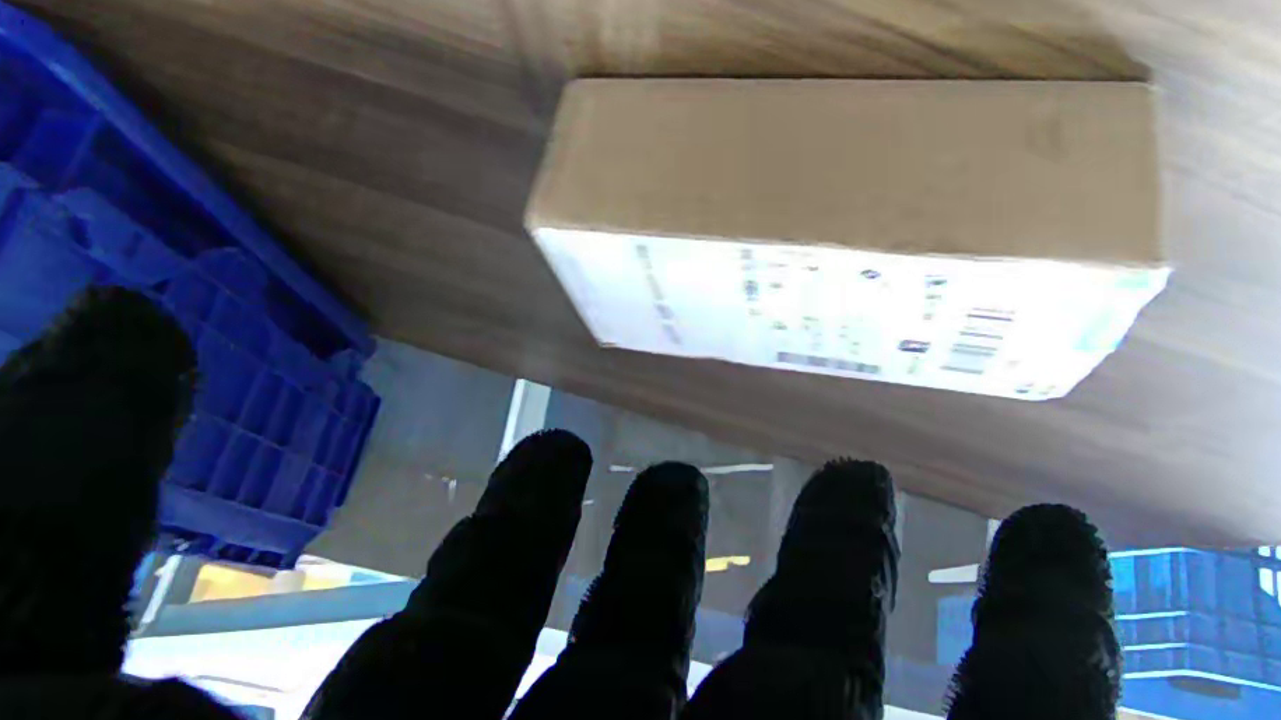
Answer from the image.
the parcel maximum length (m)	0.129
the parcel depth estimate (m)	0.160
